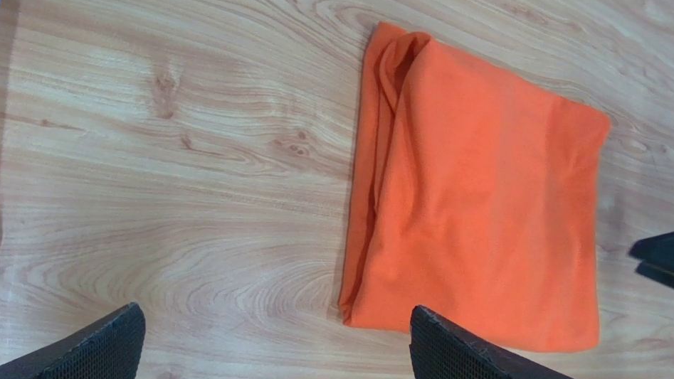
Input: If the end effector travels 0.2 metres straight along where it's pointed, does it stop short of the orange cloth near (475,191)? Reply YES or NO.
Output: NO
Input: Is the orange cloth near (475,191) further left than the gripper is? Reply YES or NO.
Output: NO
